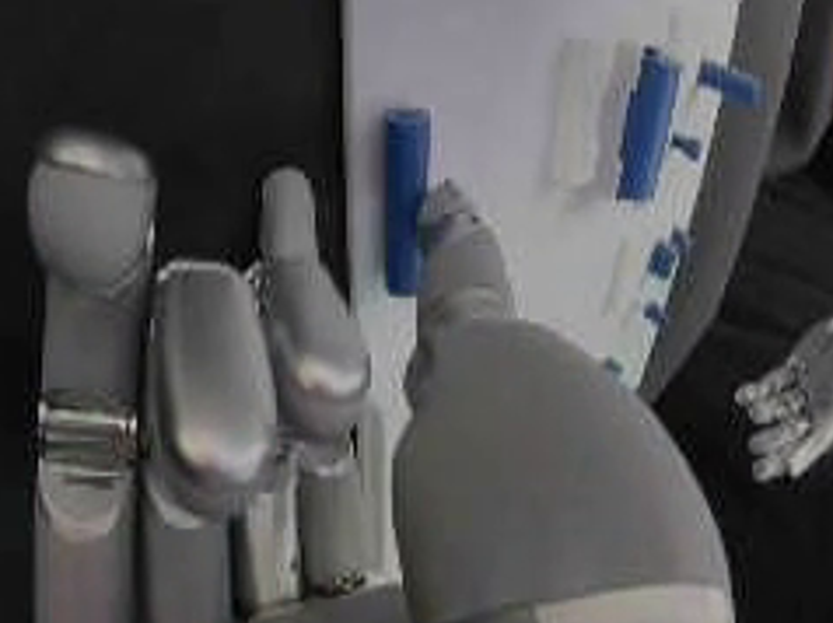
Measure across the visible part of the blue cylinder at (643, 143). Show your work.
Physical span ≈ 5.9 cm
Edge pixels: (632, 201), (661, 57)
Apparent span = √((661 - 632)² + (201 - 57)²) = 147 px
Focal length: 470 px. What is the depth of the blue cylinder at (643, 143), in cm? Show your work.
Distance = focal length · physical span / apparent span = 470 · 5.9 / 147 = 18.9 cm
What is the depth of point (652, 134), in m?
0.20
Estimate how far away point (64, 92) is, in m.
0.09
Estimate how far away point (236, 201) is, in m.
0.13
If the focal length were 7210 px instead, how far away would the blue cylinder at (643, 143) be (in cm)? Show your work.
Distance = focal length · physical span / apparent span = 7210 · 5.9 / 147 = 289.4 cm
